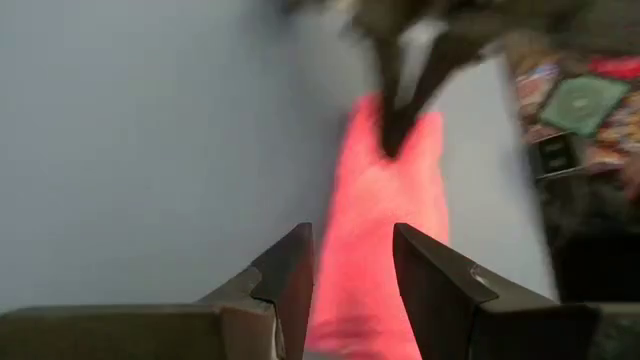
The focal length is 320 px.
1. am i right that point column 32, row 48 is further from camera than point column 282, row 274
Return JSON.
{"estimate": true}
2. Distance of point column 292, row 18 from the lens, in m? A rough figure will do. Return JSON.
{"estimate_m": 0.20}
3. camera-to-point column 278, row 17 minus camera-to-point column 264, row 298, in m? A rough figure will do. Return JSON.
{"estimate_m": 0.13}
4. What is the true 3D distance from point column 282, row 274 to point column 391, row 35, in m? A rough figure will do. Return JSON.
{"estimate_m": 0.15}
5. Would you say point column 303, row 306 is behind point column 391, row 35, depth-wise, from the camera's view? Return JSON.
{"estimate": false}
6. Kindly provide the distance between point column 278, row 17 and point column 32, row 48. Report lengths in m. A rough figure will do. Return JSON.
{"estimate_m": 0.12}
